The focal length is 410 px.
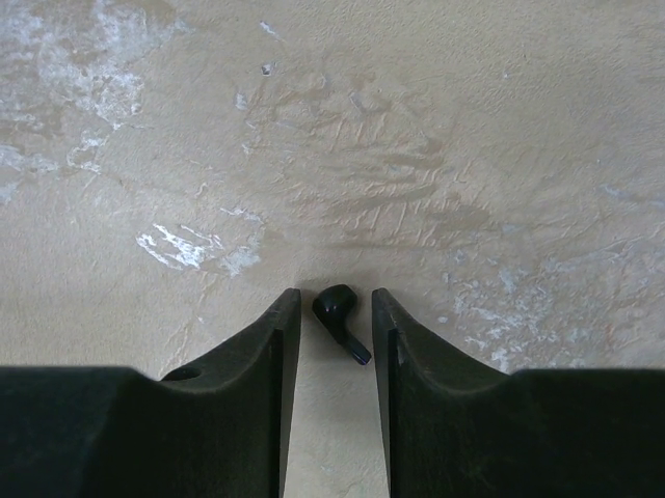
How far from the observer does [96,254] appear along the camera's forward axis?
152 mm

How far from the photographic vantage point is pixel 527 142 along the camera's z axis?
0.142 meters

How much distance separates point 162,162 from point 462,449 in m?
0.136

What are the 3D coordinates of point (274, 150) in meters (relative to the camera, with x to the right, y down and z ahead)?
(-0.023, -0.036, 0.144)

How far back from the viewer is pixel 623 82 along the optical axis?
13.7 centimetres

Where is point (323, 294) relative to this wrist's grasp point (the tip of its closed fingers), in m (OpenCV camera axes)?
(-0.005, -0.001, 0.001)

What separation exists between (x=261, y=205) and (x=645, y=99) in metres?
0.138

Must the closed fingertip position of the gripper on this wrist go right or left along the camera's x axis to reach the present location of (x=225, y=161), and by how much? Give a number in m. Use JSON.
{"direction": "left", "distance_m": 0.039}

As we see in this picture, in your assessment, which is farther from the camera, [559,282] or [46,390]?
[559,282]

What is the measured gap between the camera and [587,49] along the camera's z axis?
136 mm

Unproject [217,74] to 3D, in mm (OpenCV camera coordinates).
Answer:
(-42, -62, 139)

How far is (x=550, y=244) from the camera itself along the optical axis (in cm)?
14.8

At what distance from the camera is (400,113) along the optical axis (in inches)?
5.53

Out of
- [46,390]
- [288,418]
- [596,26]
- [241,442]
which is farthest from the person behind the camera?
[596,26]

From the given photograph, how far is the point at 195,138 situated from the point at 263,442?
109mm

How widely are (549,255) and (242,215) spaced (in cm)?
11.3

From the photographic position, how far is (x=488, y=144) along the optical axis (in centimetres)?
14.2

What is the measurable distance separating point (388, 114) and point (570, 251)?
0.083 meters

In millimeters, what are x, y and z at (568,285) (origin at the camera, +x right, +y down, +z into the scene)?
(85, 12, 151)

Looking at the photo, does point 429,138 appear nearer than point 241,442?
No

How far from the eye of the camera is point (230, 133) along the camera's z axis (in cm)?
14.3

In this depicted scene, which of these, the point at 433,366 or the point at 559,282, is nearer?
the point at 433,366

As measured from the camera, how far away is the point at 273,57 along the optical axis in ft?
0.453

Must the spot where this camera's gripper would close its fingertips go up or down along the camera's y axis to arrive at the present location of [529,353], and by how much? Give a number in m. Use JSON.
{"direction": "down", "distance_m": 0.022}

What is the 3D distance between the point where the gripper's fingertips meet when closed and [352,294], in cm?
0.6

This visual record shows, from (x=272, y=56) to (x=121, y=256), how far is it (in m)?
0.091

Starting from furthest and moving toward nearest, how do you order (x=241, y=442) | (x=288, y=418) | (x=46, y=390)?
(x=288, y=418) > (x=241, y=442) > (x=46, y=390)
